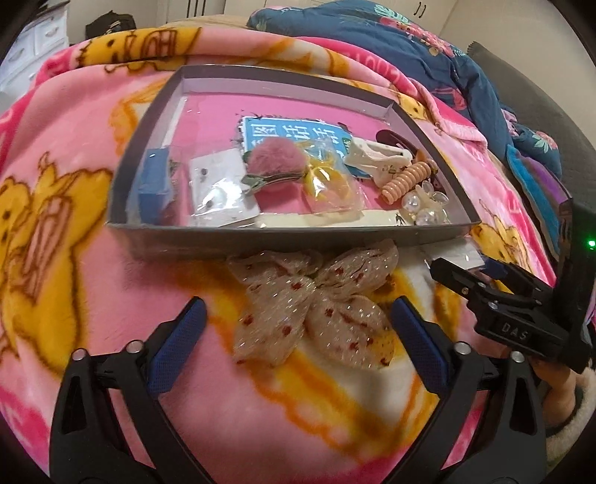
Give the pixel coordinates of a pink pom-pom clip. (x=278, y=164)
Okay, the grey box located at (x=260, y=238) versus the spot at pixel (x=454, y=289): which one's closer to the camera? the grey box located at (x=260, y=238)
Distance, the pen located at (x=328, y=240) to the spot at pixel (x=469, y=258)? not visible
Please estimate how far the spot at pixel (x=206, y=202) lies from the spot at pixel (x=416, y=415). 0.201 m
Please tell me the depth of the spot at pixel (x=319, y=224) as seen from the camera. 0.163 m
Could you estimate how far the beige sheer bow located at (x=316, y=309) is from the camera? 0.114 m
